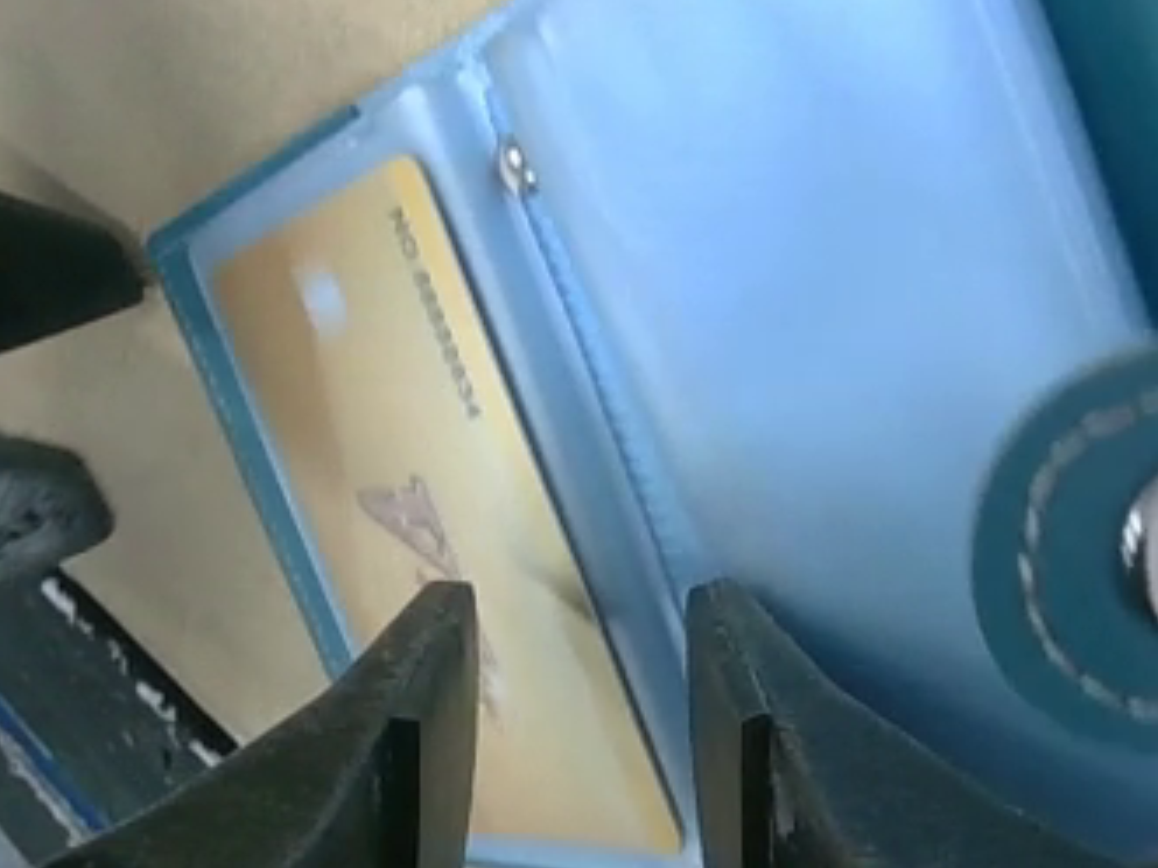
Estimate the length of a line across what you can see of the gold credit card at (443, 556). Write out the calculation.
Actual span ≈ 8.3 cm
Endpoints: (308, 211), (553, 837)
Apparent span = √((553 - 308)² + (837 - 211)²) = 672 px
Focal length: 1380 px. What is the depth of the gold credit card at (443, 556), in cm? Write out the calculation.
Distance from the camera = focal length · actual span / apparent span = 1380 · 8.3 / 672 = 17.0 cm
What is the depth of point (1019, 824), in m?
0.082
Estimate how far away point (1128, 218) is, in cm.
10.1
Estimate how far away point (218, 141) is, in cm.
19.5
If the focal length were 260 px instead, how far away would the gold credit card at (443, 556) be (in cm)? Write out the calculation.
Distance from the camera = focal length · actual span / apparent span = 260 · 8.3 / 672 = 3.2 cm
